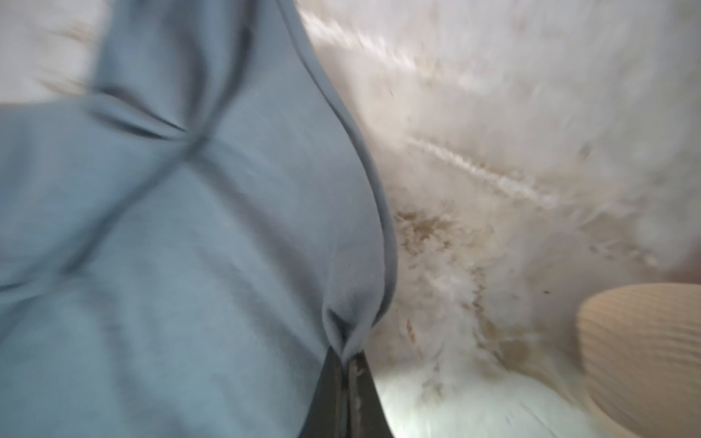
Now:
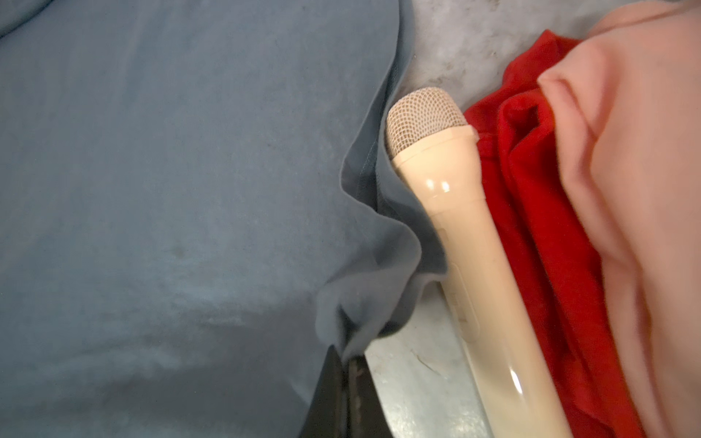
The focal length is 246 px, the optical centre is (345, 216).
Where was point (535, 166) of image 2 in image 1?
out of view
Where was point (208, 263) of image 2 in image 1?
out of view
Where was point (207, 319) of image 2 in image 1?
out of view
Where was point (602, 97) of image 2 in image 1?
out of view
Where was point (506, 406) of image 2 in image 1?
out of view
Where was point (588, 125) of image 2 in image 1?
out of view
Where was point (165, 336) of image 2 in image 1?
out of view
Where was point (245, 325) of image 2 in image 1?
out of view
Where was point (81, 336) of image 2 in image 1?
out of view
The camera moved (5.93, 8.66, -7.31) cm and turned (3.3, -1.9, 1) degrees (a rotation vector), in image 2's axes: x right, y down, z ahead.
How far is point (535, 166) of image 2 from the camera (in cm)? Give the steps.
Match in image 1: out of view, so can't triangulate
Depth ≈ 12.3 cm
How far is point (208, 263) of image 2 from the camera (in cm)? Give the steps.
Match in image 1: out of view, so can't triangulate
Depth ≈ 17.9 cm
